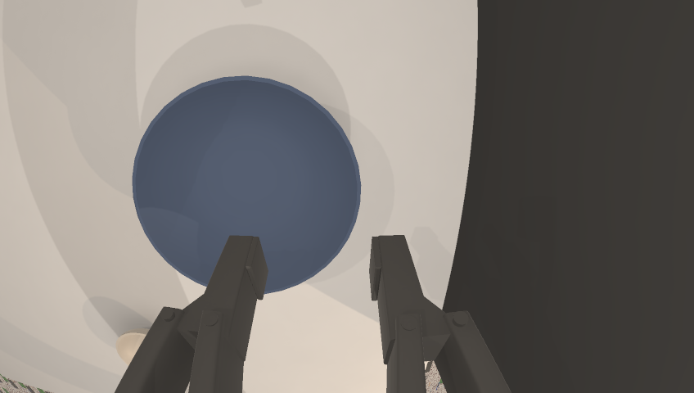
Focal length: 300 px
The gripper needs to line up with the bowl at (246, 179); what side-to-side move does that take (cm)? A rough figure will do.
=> left 7
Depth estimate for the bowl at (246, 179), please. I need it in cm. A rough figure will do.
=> 25
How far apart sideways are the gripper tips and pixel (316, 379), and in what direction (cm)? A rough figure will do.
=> left 3
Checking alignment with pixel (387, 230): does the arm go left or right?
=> right
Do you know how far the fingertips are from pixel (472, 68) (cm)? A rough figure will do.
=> 25
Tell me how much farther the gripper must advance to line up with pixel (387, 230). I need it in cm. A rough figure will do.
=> 15
